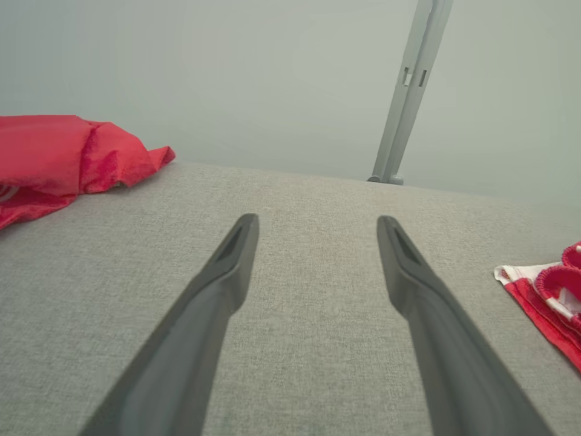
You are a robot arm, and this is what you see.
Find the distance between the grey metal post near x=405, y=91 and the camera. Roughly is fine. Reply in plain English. The grey metal post near x=405, y=91 sits about 25in away.
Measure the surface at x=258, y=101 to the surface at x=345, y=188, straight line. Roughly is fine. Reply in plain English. Roughly 15in in a straight line.
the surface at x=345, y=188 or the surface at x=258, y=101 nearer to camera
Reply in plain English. I'd say the surface at x=345, y=188.
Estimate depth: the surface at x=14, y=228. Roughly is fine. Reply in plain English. Approximately 11in.
